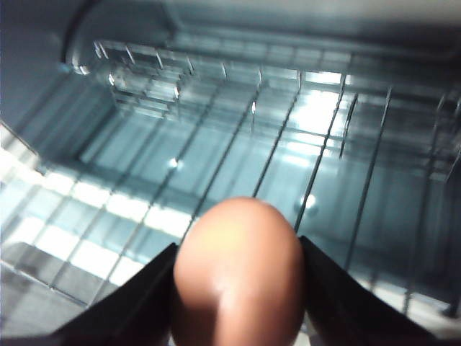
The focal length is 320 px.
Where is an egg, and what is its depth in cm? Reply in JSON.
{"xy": [239, 269], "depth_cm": 9.0}
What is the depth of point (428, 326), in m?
0.16
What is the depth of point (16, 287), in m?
0.23
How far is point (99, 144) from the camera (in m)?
0.27
